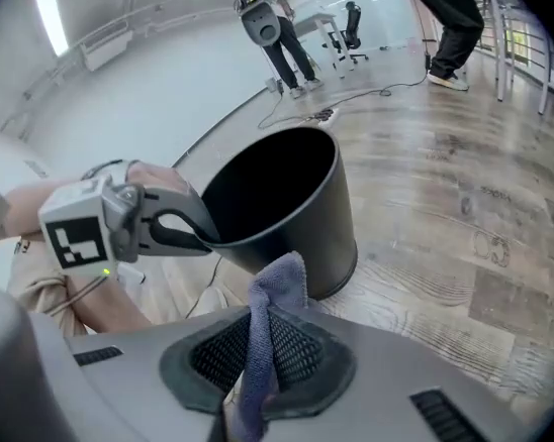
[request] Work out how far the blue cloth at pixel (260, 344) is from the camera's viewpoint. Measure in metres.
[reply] Approximately 0.090 metres
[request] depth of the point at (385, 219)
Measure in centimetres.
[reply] Approximately 32.5 centimetres
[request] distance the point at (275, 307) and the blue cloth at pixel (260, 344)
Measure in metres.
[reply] Approximately 0.031 metres
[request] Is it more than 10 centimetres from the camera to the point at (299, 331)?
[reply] No
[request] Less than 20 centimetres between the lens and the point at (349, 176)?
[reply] No
